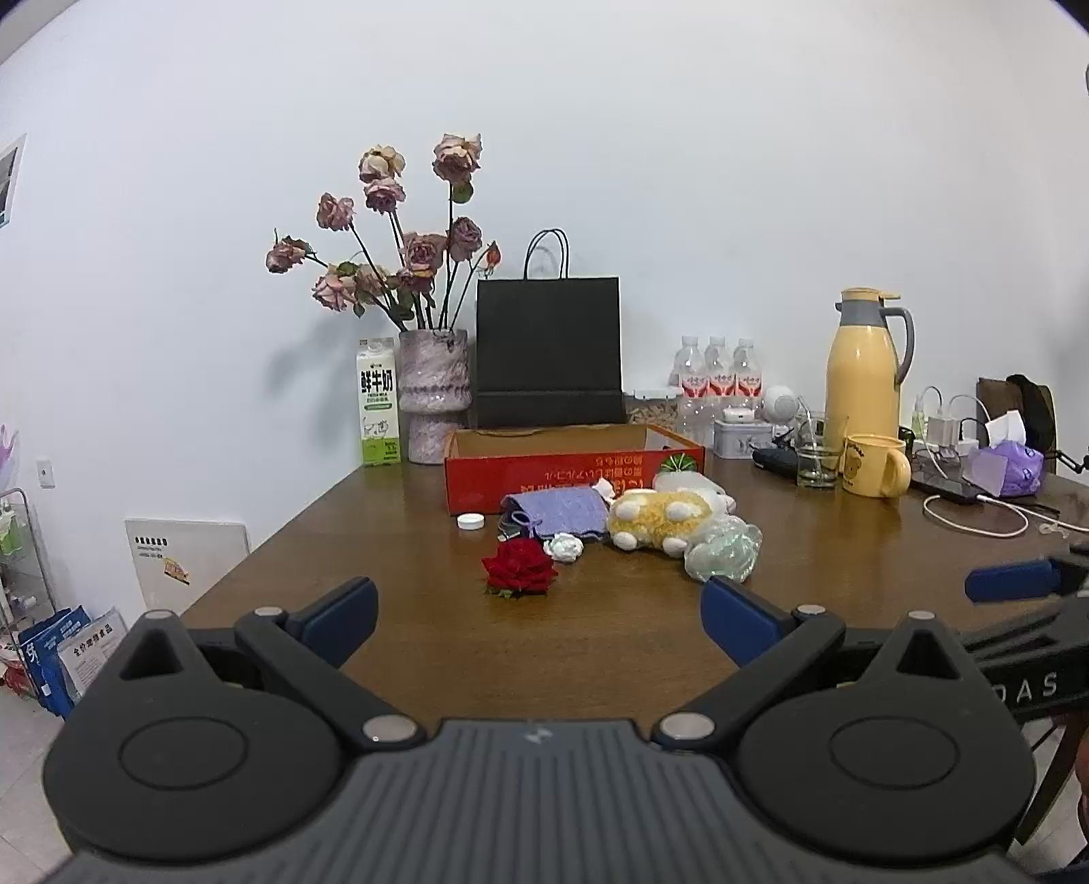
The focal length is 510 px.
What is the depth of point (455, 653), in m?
0.322
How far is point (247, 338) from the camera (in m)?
0.954
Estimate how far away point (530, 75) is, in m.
0.858
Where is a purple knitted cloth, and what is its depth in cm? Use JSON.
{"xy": [576, 511], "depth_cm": 53.1}
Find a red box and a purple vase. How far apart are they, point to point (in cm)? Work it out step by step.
Red box: pixel (489, 464), depth ≈ 59.5 cm
Purple vase: pixel (433, 385), depth ≈ 86.2 cm
Gap across the image ≈ 18.3 cm
Depth gap = 86.2 - 59.5 = 26.7 cm
Straight-line distance = √(gap across the image² + depth gap²) = √(18.3² + 26.7²) = 32.4 cm
